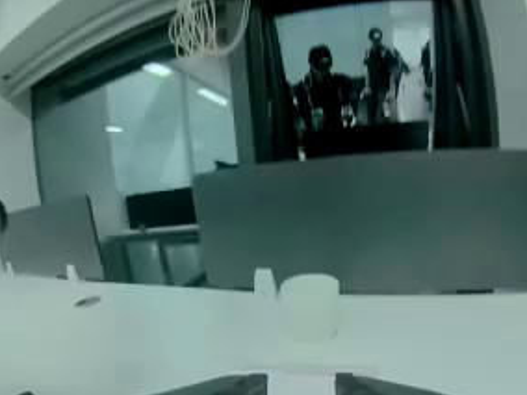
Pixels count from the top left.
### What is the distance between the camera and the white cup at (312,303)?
About 13.7 inches

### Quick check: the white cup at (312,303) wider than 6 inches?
No

